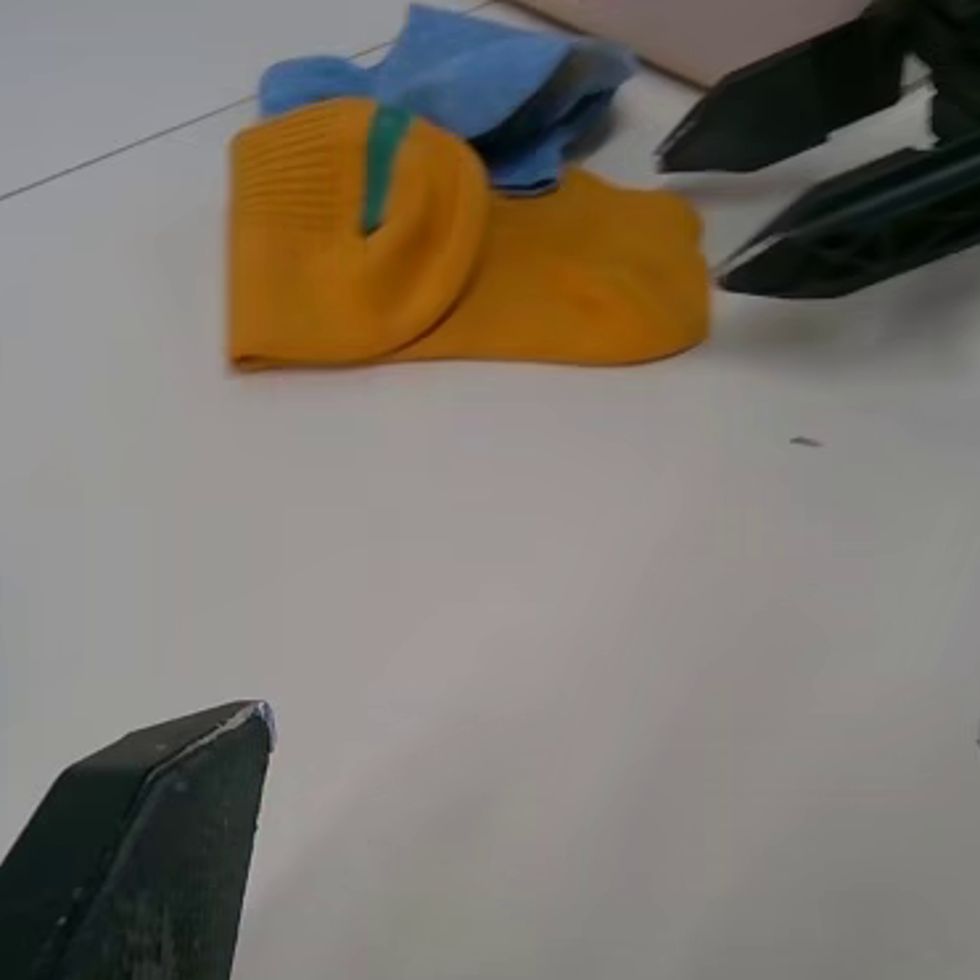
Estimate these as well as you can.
The overall length of the mustard-yellow sock @ (585, 276) works out to 0.13 metres.
The distance from the camera to the fabric @ (526, 93) is 0.31 metres.
The distance from the camera to the mustard-yellow sock @ (585, 276) is 0.29 metres.
